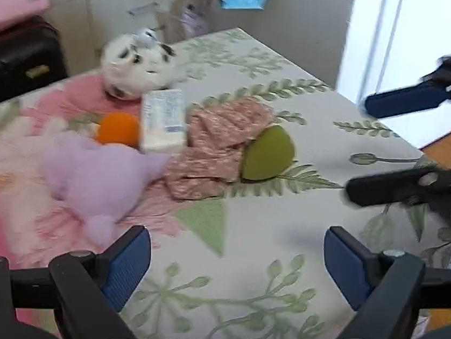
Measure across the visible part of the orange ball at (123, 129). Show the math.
Actual size ≈ 3.8 cm
Edge pixels: (98, 126), (139, 131)
Size in the image = sqrt((139 - 98)^2 + (131 - 126)^2) = 41 px
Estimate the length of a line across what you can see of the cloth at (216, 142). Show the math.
Actual size ≈ 10.1 cm
Edge pixels: (186, 199), (241, 99)
Size in the image = sqrt((241 - 186)^2 + (199 - 99)^2) = 114 px
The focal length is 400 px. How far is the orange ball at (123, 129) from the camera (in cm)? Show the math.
Depth = focal length * actual size / size in the image = 400 * 3.8 / 41 = 37.1 cm
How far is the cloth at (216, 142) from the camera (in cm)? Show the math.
Depth = focal length * actual size / size in the image = 400 * 10.1 / 114 = 35.4 cm
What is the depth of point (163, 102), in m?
0.397
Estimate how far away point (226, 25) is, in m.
1.145
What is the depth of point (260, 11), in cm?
98.8
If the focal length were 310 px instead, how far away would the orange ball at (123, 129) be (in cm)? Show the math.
Depth = focal length * actual size / size in the image = 310 * 3.8 / 41 = 28.7 cm
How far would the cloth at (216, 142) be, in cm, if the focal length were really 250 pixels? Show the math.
Depth = focal length * actual size / size in the image = 250 * 10.1 / 114 = 22.1 cm
